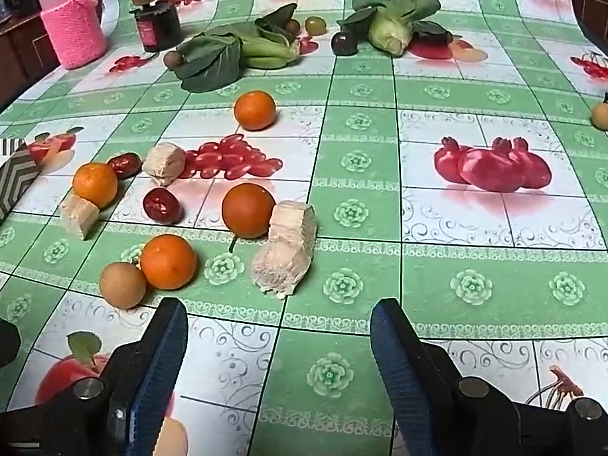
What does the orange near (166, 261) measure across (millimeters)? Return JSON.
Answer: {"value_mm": 30}
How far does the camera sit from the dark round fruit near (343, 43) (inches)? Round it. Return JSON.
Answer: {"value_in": 16}
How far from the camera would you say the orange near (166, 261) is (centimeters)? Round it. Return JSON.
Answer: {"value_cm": 21}
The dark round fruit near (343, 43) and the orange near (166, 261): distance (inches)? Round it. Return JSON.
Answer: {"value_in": 12}
